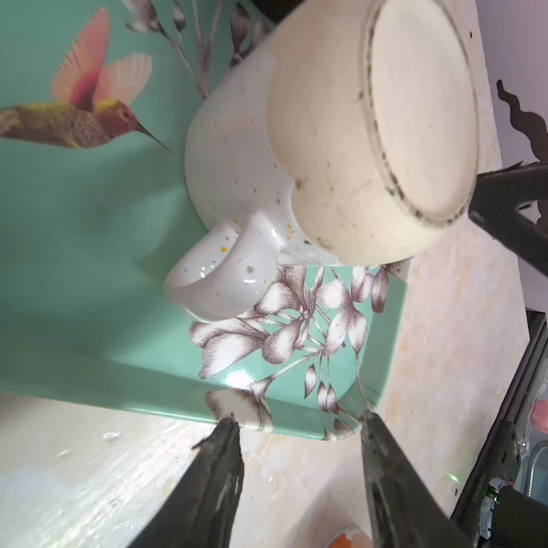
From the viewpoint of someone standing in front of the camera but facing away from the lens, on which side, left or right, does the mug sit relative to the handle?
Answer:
right
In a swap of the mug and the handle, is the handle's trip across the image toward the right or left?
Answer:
right
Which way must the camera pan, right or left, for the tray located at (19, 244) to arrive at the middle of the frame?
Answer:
left
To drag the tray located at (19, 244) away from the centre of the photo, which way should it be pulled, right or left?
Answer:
left
